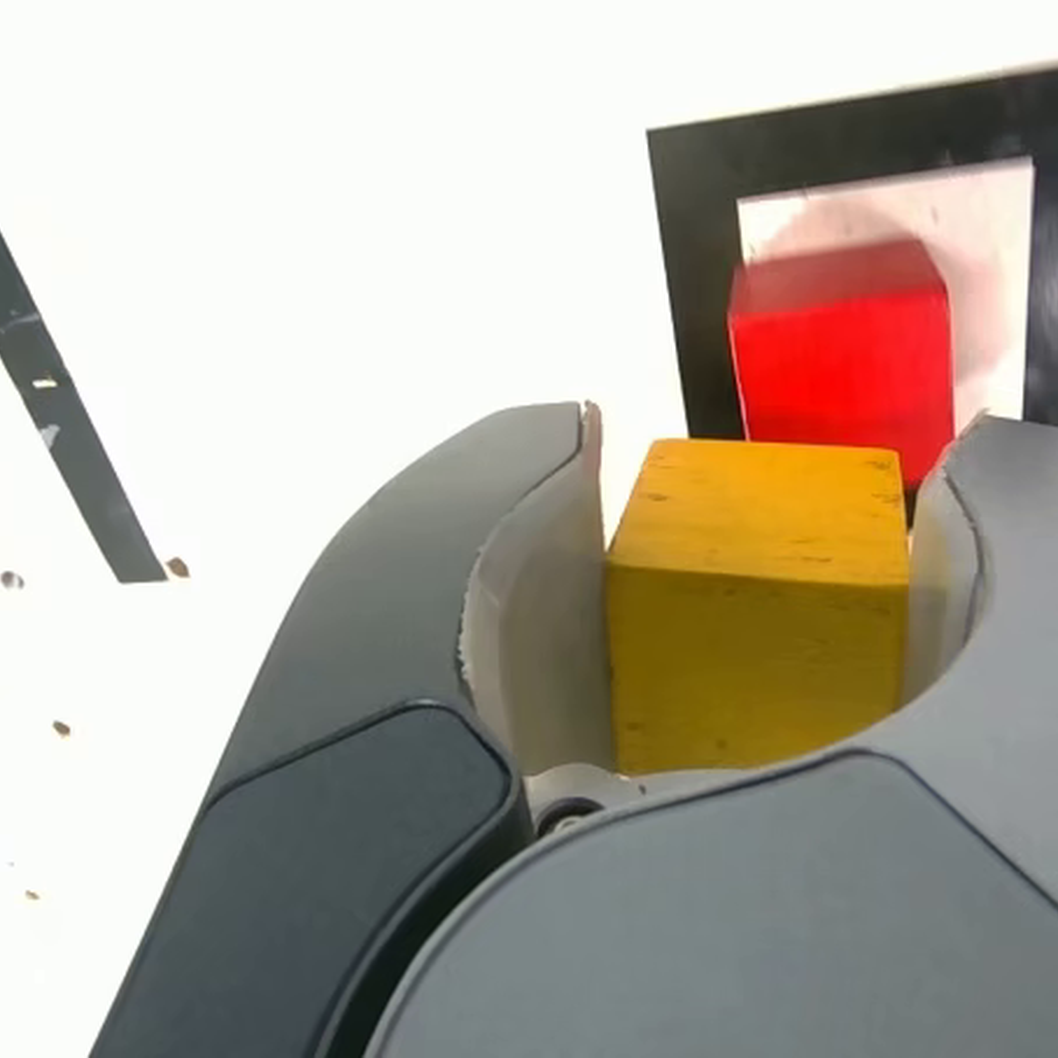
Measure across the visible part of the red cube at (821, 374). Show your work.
Actual size ≈ 4.0 cm
Opposite edges: (739, 386), (952, 356)
Size in the image = √((952 - 739)² + (386 - 356)²) = 215 px
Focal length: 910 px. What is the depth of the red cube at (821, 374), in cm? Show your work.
Depth = focal length · actual size / size in the image = 910 · 4.0 / 215 = 16.9 cm
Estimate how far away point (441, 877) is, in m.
0.063
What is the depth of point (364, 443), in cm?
25.0
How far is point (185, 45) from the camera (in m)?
0.206
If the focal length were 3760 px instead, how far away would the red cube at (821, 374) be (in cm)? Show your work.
Depth = focal length · actual size / size in the image = 3760 · 4.0 / 215 = 70.0 cm
